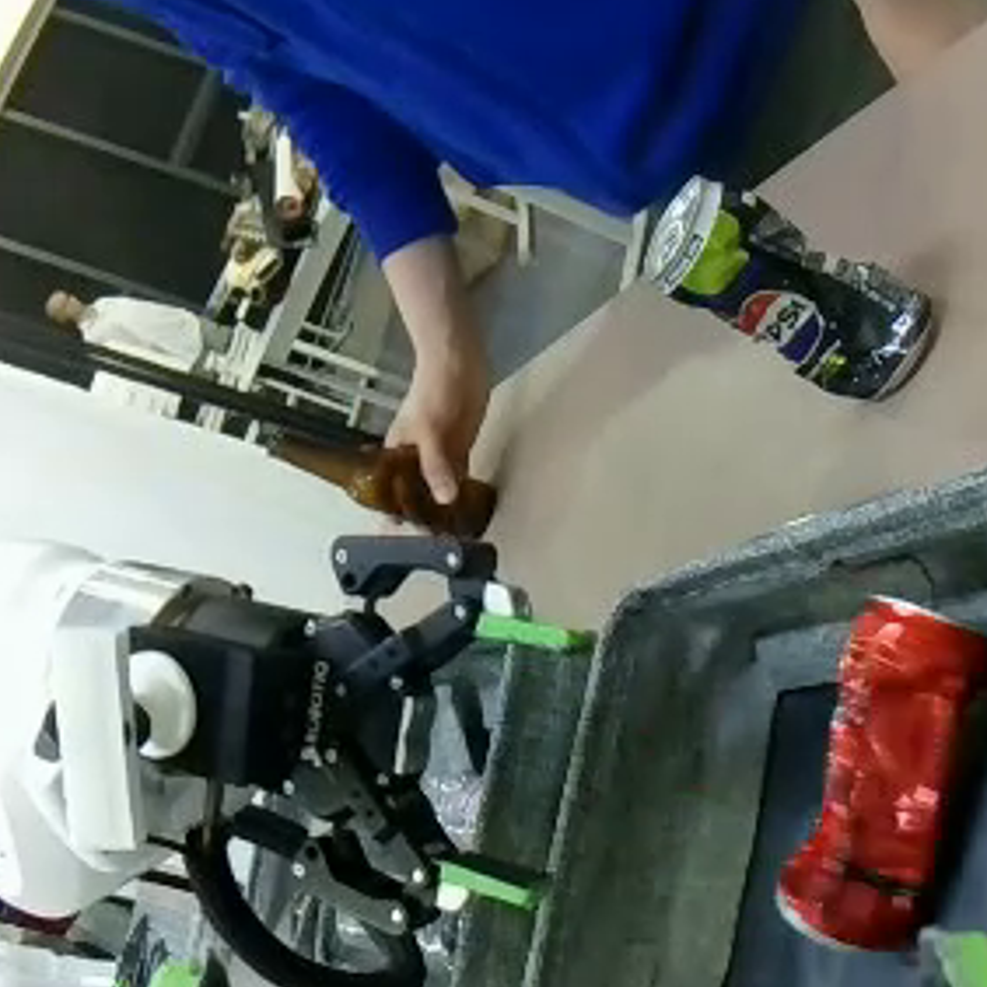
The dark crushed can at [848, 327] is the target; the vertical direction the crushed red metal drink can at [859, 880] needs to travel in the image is up.
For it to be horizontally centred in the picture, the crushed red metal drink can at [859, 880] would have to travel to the left.
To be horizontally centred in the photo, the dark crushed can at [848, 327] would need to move left.
